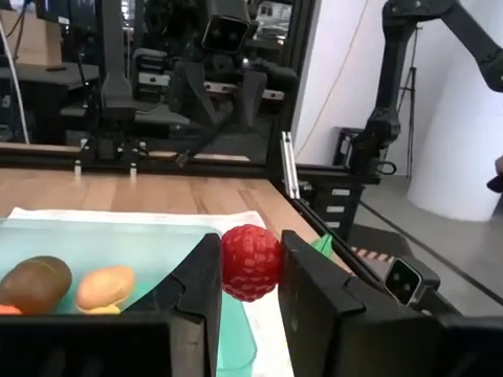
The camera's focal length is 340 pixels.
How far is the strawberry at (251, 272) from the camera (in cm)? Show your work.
Physical size ≈ 2.2 cm
Edges: (250, 225), (253, 299)
Size in pixels = √((253 - 250)² + (299 - 225)²) = 74 px
Distance = focal length · physical size / size in pixels = 340 · 2.2 / 74 = 10.1 cm
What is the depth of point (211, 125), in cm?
34.3
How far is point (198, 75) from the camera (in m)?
0.354
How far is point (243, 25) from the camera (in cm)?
35.8
